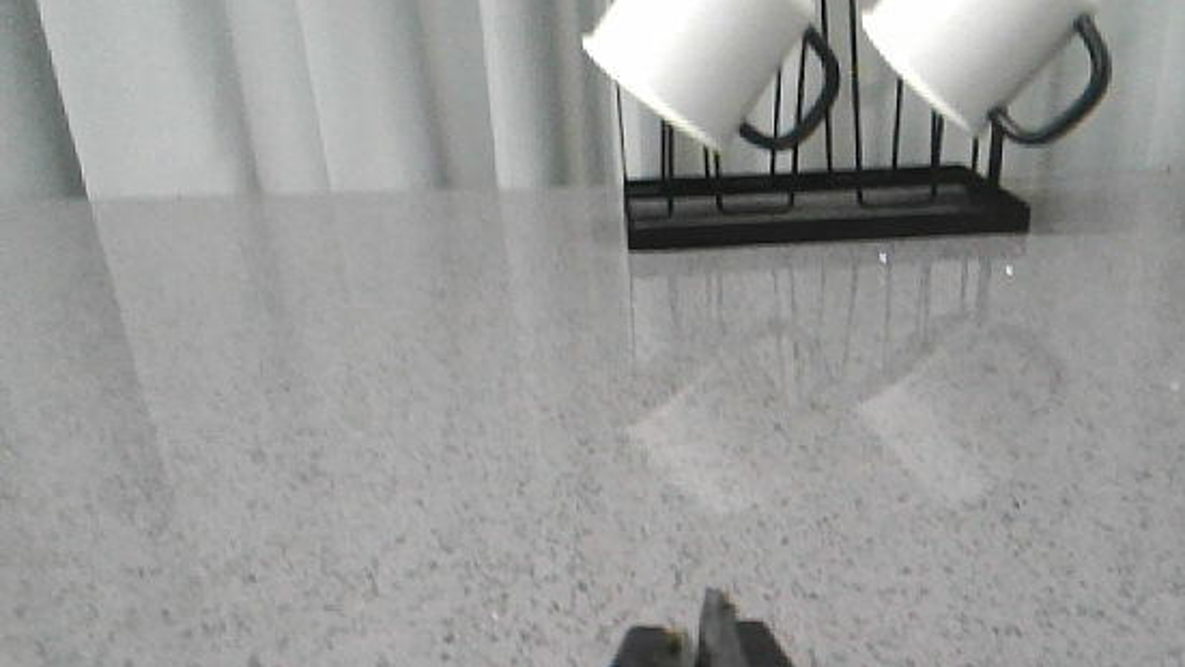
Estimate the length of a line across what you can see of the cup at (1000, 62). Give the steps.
Actual size ≈ 10.8 cm
Endpoints: (889, 62), (1110, 62)
Apparent size = 1110 - 889 = 221 px
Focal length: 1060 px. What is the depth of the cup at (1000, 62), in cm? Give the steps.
Depth = focal length * actual size / apparent size = 1060 * 10.8 / 221 = 51.8 cm
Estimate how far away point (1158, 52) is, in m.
0.714
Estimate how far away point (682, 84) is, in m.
0.508
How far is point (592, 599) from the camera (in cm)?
27.2
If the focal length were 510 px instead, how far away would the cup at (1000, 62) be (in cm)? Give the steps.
Depth = focal length * actual size / apparent size = 510 * 10.8 / 221 = 24.9 cm
